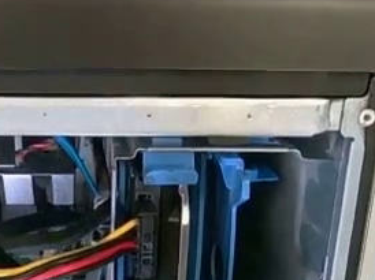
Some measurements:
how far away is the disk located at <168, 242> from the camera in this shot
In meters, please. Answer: 0.183 meters
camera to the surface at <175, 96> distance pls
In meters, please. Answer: 0.150 meters
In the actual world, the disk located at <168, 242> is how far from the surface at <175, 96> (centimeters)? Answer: 5.7 centimeters
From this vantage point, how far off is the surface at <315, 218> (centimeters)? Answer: 20.0 centimeters
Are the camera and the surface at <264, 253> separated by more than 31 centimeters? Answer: no
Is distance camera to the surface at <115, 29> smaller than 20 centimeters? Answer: yes
